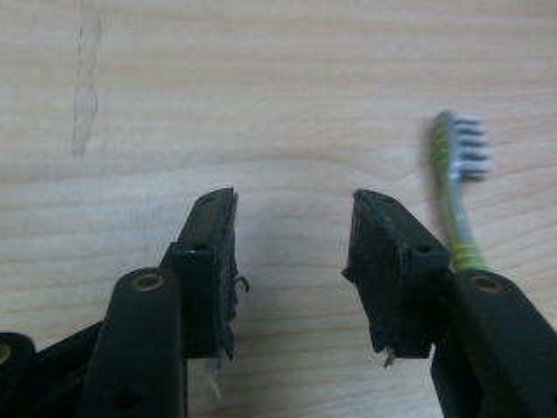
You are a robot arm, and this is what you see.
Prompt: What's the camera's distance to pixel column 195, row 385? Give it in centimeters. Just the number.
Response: 11.1

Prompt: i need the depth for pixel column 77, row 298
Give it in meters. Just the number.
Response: 0.117

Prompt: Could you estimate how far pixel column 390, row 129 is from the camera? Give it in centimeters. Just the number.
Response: 15.8

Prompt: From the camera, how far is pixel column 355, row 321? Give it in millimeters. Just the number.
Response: 125

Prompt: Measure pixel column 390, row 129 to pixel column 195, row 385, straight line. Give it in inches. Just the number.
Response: 4.7

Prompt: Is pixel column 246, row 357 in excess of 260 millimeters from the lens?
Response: no

